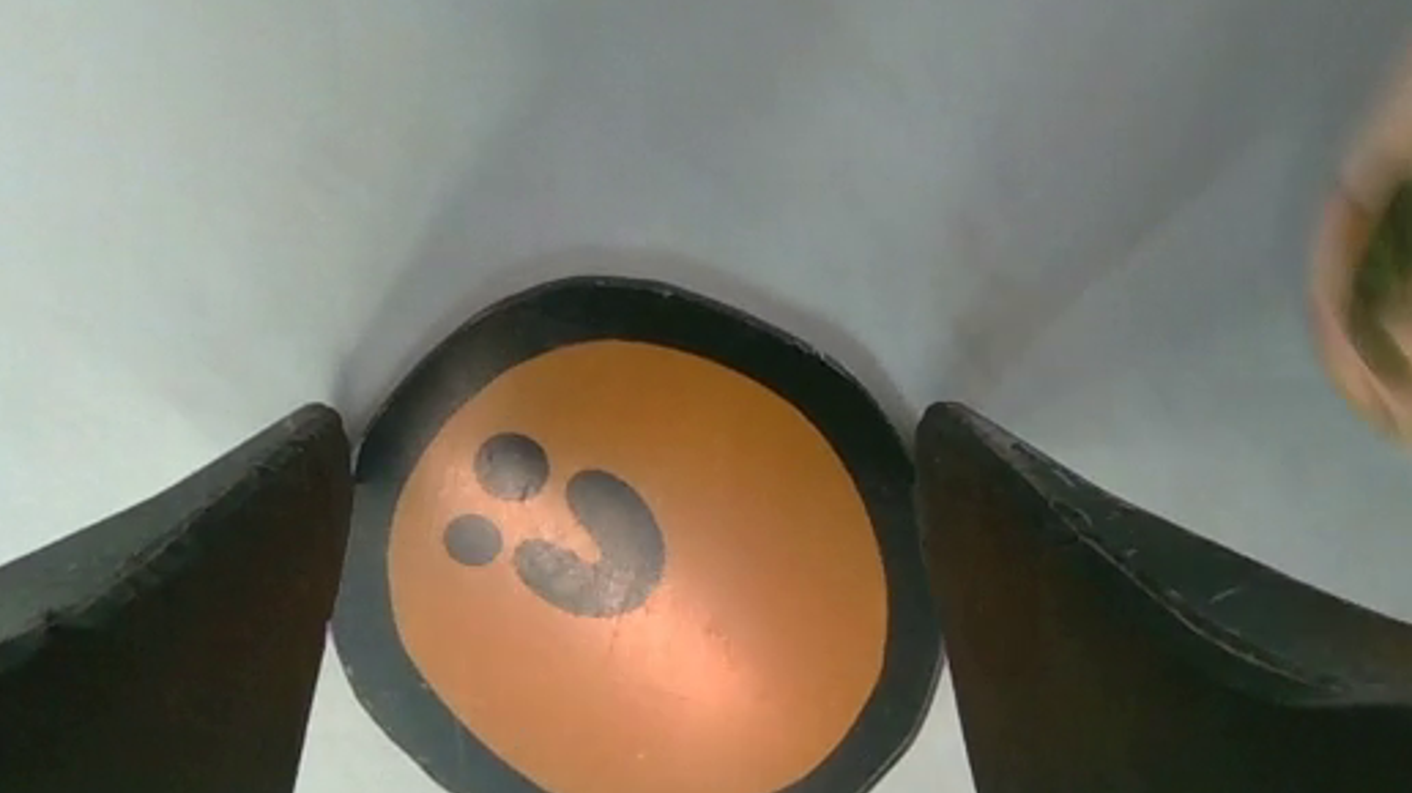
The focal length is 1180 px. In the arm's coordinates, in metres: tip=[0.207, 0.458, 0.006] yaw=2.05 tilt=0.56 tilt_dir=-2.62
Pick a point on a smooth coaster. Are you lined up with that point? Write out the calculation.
Smooth coaster: pixel (636, 630)
Going straight down, the gripper lands at: (628, 433)
Offset right in the picture: about 0.001 m
Offset up in the picture: about -0.026 m
Picture right, in the arm's axes = (cos(yaw), sin(yaw)) = (cos(2.05), sin(2.05)) = (-0.461, 0.887)
Picture up, in the arm's axes = (-sin(yaw), cos(yaw)) = (-0.887, -0.461)
Move = offset right * picture right + offset up * picture up = 0.001 * (-0.461, 0.887) + (-0.026) * (-0.887, -0.461) = (0.023, 0.013) m
New position = tip + move = (0.207, 0.458) + (0.023, 0.013) = (0.230, 0.471) m
Length of the move = sqrt(0.023^2 + 0.013^2) = 0.026 m
Lined up (within 0.02 m)? 0.026 >= 0.02, so no
